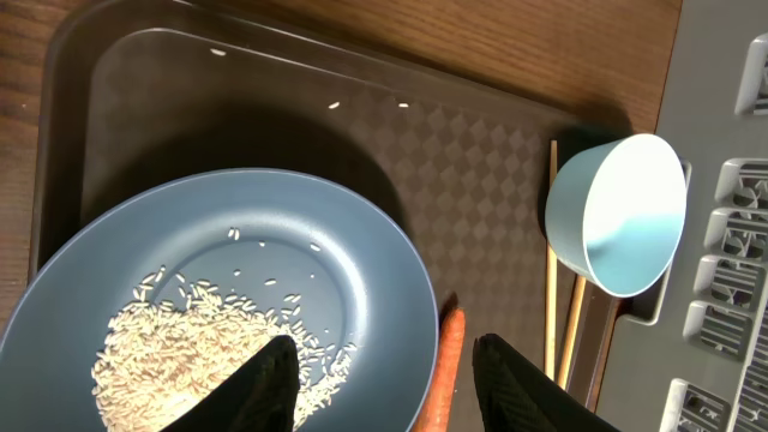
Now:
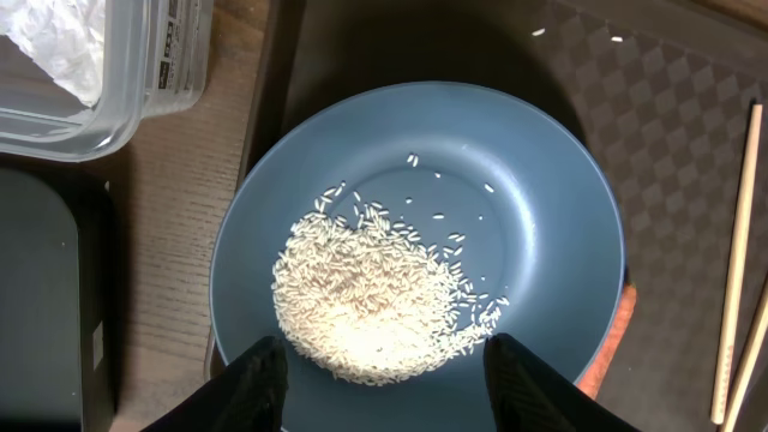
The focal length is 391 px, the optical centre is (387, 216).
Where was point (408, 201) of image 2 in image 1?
[236, 273]
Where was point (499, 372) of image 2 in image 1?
on the gripper
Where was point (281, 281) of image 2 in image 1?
[104, 383]
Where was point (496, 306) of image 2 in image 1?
[345, 354]
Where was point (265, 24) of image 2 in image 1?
[38, 119]
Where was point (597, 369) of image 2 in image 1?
[443, 390]
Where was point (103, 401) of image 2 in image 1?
out of view
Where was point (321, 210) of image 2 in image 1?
[141, 299]
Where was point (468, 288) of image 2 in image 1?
[314, 343]
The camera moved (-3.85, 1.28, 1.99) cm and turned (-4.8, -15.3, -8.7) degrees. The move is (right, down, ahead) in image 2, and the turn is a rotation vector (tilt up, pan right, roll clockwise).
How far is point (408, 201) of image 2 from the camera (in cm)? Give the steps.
In image 1: (236, 273)
Lens distortion: small
Without the rotation = (236, 273) rotated by (4.8, 15.3, 8.7) degrees = (344, 223)
Parallax in x = 344 - 408 = -64 px
Pixels from centre = 344 - 387 = -43 px
Depth = (focal length × move right - pixels from centre × move ahead) / parallax = (391 × (-3.85) - (-43) × 1.99) / (-64) = (-1505.35 - (-85.57)) / (-64) = -1419.78 / (-64) = 22.2 cm
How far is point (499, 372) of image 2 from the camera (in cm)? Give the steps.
In image 1: it moves with the camera, so can't triangulate
Depth by eye ≈ 8.6 cm
